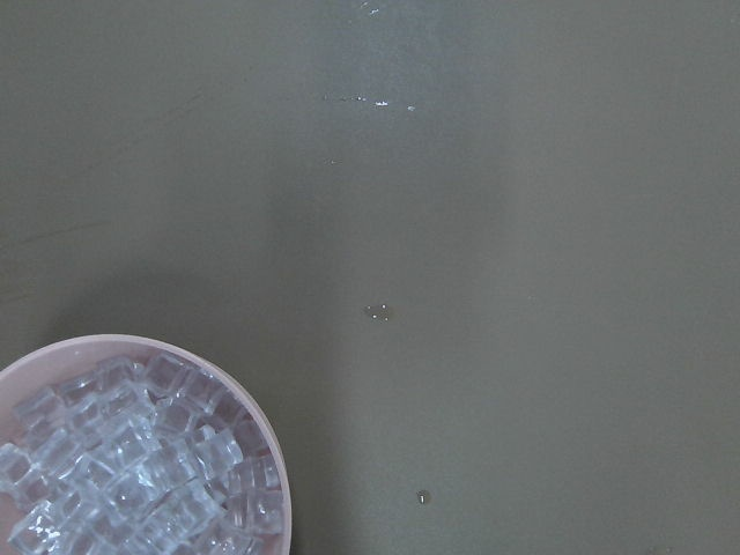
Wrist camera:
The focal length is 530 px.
In three-dimensional space, how far apart are the spot at (139,452) and the spot at (93,331), in centimetres? 11.4cm
Find the distance between the spot at (93,331) and the camera. Answer in centimetres. 39.0cm
Is it the spot at (266,280) or the spot at (112,486) that's closer to the camera? the spot at (112,486)
How far is the spot at (68,153) from me, looking through this camera, in centimetres? 39.9cm
Give me the range from the camera to the spot at (445,303). Answer in centimetres. 38.7cm
If you measured straight from the spot at (112,486) to the spot at (266,280) with a ruler, what would you get, in centimetres? 16.2cm
which is nearer, the spot at (139,452) or the spot at (378,502) the spot at (139,452)
how far is it the spot at (68,153) to the spot at (445,303)
Answer in centimetres. 30.2cm
